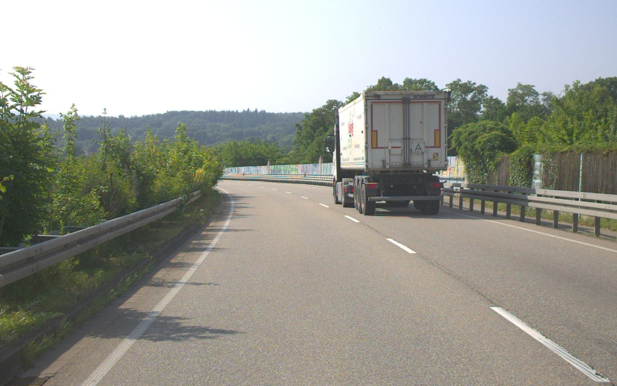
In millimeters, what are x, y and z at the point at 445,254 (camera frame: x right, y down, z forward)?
(2317, 1035, 19667)

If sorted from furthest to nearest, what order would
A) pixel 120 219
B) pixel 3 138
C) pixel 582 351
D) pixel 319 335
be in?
pixel 120 219, pixel 3 138, pixel 319 335, pixel 582 351

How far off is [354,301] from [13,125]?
423 centimetres

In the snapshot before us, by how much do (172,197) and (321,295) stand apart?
10845 millimetres

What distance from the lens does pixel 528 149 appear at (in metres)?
46.0

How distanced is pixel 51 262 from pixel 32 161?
1.08m

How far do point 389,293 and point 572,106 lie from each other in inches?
1257

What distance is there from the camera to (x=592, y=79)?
4450 cm

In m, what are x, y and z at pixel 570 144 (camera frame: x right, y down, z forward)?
(9.29, -1.71, 41.17)

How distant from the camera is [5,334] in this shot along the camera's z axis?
964 centimetres

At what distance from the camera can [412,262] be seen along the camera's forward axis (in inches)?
720

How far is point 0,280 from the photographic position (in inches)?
399

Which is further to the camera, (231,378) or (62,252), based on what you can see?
(62,252)

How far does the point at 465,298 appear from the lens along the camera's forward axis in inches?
533

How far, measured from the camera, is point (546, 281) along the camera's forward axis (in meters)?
15.3

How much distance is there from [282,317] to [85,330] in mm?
2076

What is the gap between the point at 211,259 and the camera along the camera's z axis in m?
19.1

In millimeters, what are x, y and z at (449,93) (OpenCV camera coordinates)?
(4181, -2949, 34524)

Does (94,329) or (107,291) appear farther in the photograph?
(107,291)

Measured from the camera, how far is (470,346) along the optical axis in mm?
9904

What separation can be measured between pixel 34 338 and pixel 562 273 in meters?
8.96

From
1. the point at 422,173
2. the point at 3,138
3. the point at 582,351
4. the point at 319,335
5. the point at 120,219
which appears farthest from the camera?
the point at 422,173
